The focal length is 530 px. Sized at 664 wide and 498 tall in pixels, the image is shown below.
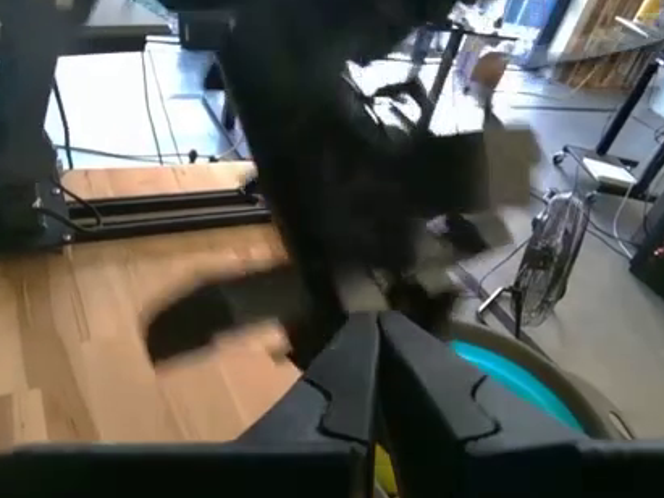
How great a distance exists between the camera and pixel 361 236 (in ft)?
0.64

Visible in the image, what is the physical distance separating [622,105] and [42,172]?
13.205 feet

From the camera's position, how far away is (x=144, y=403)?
1.772ft

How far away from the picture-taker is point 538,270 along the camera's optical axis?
6.388 feet

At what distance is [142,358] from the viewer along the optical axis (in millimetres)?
584

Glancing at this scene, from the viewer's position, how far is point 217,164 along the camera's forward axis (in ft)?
3.07

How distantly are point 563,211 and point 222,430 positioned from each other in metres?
1.75

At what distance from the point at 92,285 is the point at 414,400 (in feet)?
2.13

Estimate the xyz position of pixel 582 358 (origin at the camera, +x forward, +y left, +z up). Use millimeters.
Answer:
(2154, -1035, -450)

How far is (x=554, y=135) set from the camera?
409.2cm

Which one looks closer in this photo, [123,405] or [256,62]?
[256,62]

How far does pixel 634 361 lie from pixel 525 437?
100.26 inches

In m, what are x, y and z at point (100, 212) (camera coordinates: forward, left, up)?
(0.745, 0.330, 0.052)

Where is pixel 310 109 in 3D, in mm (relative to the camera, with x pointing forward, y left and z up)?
(197, 8, 53)

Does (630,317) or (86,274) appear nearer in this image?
(86,274)

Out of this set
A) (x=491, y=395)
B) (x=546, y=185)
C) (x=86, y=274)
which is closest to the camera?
(x=491, y=395)

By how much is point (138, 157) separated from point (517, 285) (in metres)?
1.79

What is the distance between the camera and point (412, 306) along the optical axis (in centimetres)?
20.8

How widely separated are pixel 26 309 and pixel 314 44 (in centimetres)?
55.0

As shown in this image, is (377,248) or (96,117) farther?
(96,117)

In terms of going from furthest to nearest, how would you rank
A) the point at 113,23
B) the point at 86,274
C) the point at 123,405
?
the point at 113,23, the point at 86,274, the point at 123,405

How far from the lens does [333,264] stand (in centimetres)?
18.7

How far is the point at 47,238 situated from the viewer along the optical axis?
2.165 ft
